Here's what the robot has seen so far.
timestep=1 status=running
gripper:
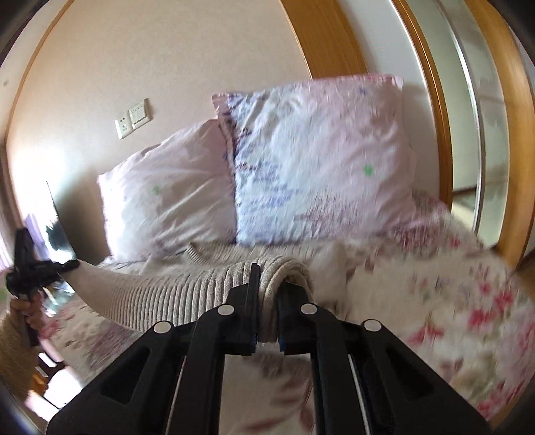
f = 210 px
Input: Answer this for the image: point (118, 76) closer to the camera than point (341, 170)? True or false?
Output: false
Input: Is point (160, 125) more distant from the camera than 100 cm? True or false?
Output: false
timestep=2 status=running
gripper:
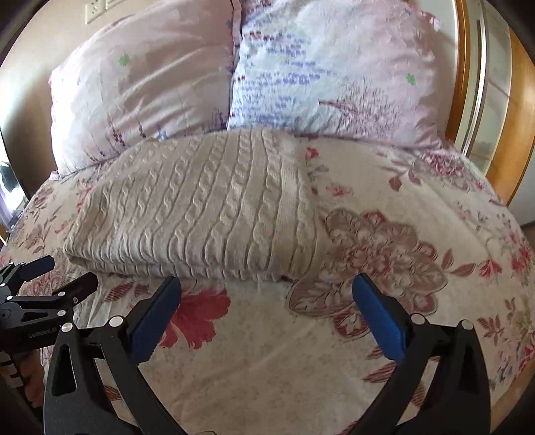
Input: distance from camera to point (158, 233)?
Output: roughly 13.1 cm
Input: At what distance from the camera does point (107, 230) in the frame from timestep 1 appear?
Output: roughly 55.9 cm
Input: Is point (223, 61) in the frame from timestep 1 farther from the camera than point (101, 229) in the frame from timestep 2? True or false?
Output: true
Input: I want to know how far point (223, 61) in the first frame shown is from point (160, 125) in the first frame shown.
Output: roughly 28.2 cm
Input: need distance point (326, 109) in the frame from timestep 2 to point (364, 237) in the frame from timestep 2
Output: roughly 20.8 cm
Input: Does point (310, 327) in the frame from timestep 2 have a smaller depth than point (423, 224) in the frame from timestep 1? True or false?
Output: true
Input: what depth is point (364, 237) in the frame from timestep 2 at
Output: roughly 16.9 cm
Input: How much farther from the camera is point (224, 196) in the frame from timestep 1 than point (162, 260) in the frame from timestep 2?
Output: 36.3 cm
